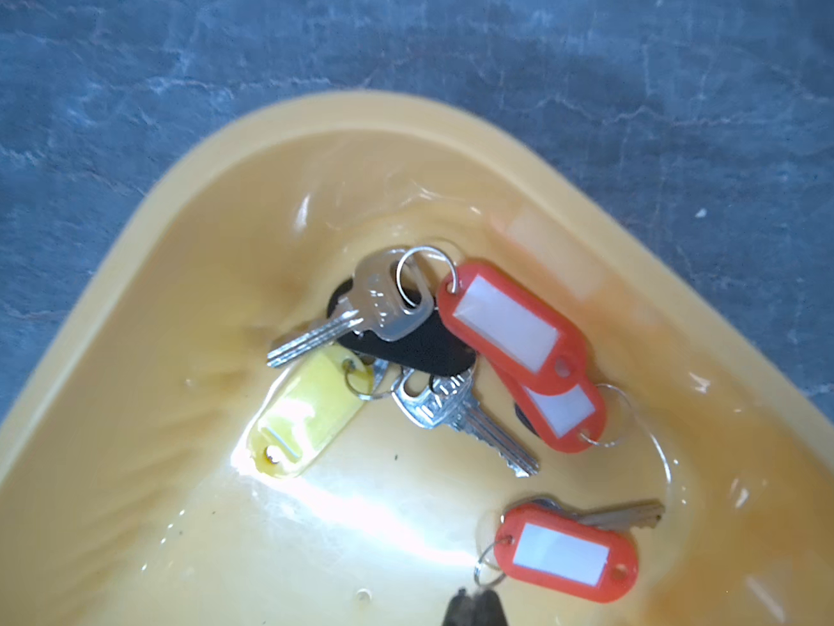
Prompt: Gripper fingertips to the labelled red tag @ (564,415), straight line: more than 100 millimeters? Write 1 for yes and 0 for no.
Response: 0

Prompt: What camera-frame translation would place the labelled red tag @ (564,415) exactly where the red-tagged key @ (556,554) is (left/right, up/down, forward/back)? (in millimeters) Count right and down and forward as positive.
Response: [-1, 42, 8]

